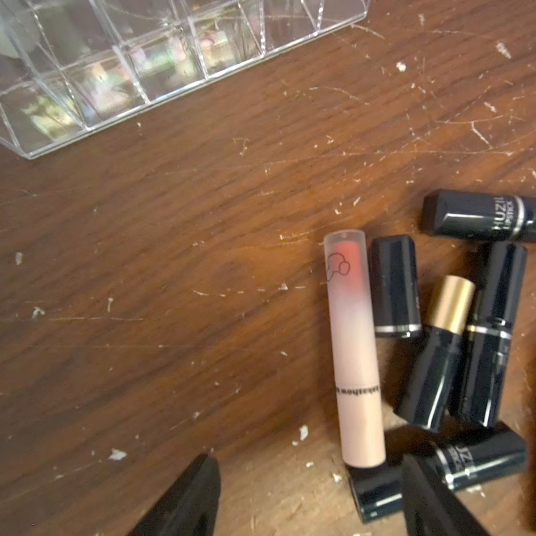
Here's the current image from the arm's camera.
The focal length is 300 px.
1. The tube at (352, 321) is how far from the camera?
(1) 21.9 centimetres
(2) 7.5 centimetres
(3) 12.9 centimetres
3
2. Jaw opening for the tube at (352, 321)?
1.9 centimetres
